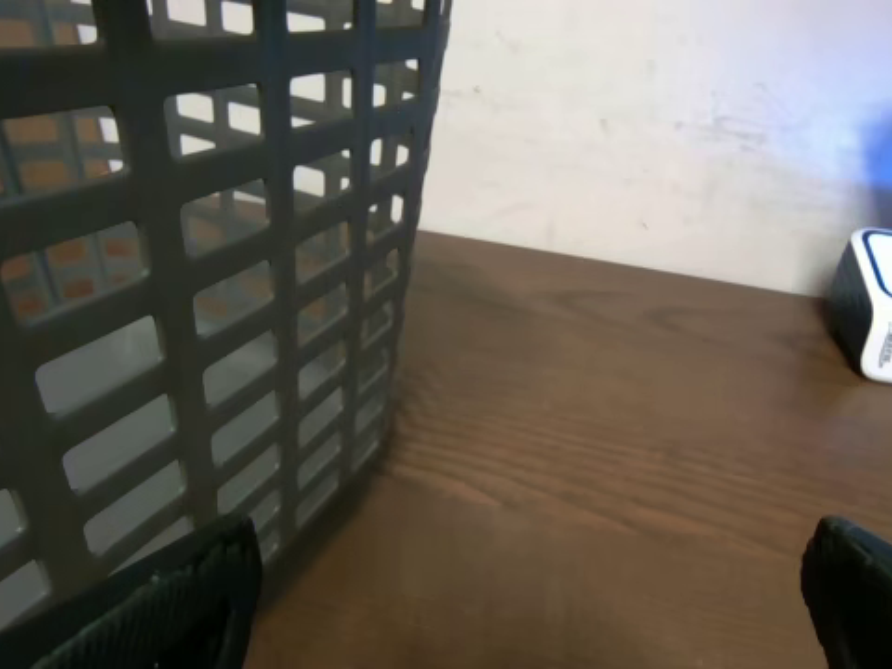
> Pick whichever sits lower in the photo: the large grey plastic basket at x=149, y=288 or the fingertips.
The fingertips.
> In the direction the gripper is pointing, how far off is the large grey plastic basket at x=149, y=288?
Approximately 47 mm.
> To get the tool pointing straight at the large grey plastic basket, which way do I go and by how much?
Left: 80 mm / up: 25 mm.
